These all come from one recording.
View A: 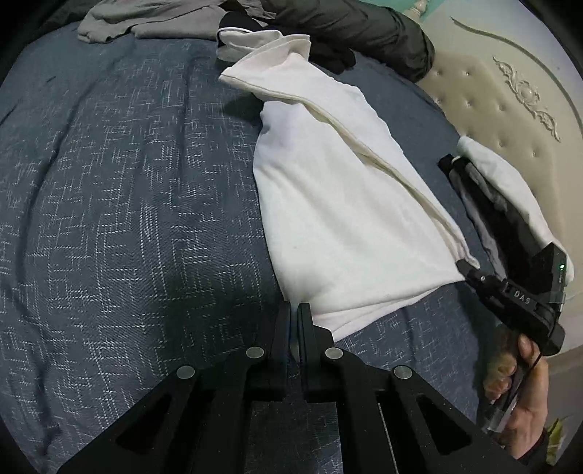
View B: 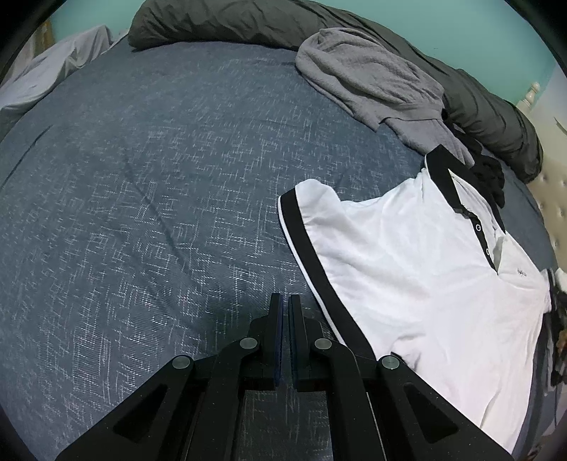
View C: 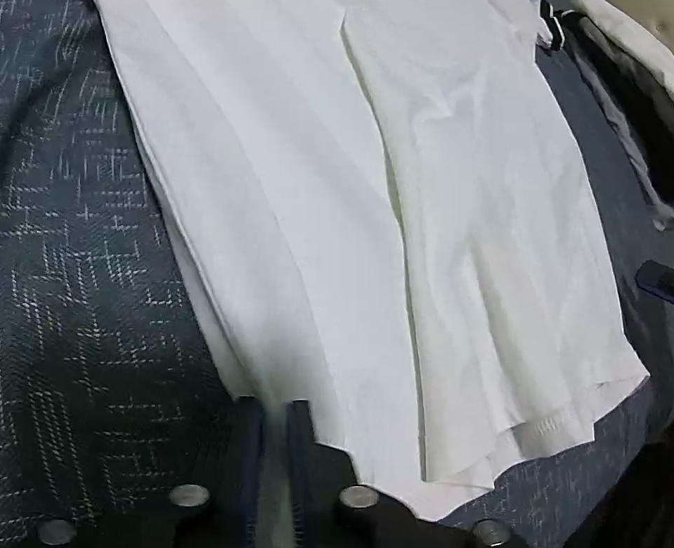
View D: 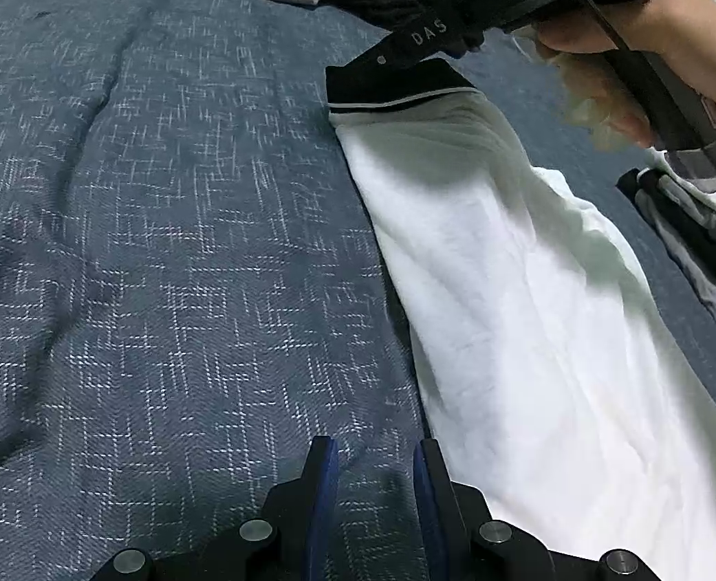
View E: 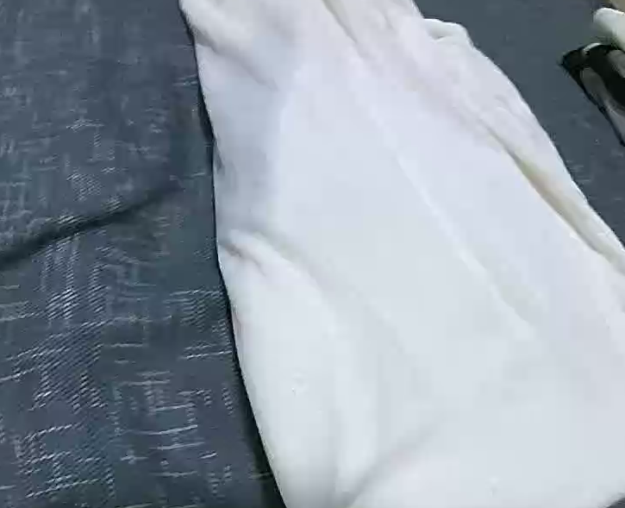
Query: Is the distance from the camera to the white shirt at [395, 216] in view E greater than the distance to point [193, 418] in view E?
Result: yes
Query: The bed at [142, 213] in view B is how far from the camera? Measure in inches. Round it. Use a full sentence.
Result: The photo places the bed at [142, 213] in view B at a depth of 6 inches.
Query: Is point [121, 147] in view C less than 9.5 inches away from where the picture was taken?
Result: yes
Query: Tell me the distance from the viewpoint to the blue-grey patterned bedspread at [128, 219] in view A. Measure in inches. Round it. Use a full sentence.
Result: The blue-grey patterned bedspread at [128, 219] in view A sits 4 inches from the camera.
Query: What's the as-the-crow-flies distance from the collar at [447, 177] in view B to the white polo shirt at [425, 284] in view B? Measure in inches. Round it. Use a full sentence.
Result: The distance from the collar at [447, 177] in view B to the white polo shirt at [425, 284] in view B is 8 inches.
